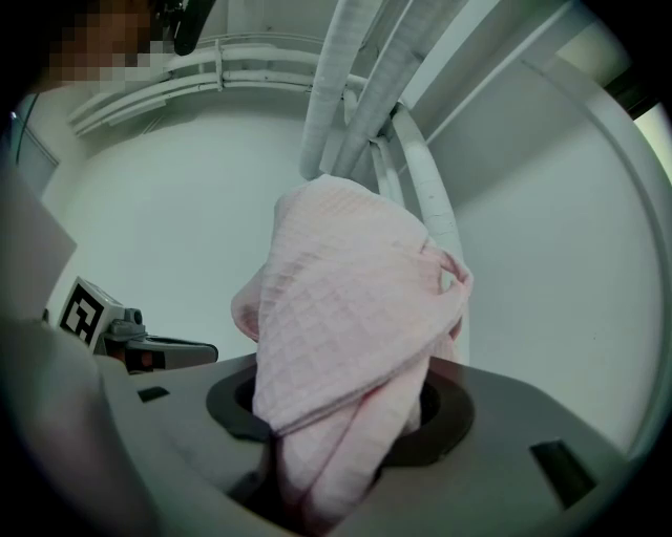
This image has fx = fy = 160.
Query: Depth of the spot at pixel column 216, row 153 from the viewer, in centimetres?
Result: around 73.8 cm
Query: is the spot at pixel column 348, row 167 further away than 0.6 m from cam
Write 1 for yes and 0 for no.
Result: 1
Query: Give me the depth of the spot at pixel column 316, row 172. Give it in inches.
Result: around 34.9 in
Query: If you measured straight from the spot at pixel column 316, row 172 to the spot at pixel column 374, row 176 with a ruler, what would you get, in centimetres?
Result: around 39.0 cm
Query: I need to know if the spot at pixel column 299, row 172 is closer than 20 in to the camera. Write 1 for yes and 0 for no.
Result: 0
